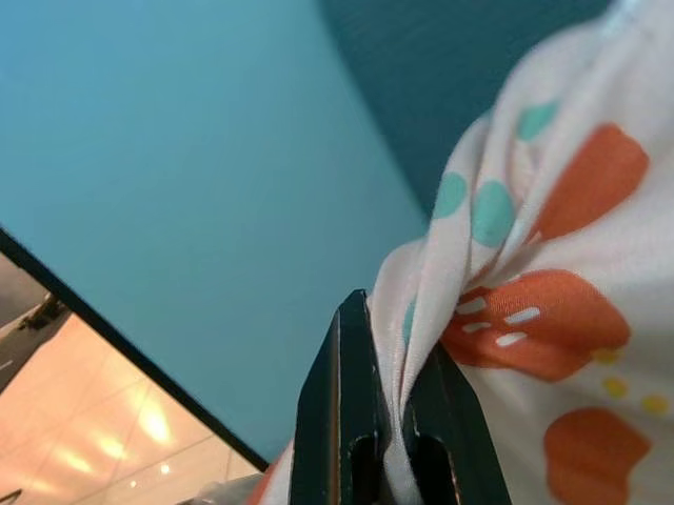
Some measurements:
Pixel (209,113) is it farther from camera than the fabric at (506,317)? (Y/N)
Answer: Y
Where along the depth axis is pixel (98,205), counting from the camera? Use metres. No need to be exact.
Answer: 0.42
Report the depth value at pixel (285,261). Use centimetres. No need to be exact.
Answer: 46
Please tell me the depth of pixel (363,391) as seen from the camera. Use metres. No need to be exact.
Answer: 0.07
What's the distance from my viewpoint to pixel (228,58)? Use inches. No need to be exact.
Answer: 15
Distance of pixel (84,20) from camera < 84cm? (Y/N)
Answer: Y
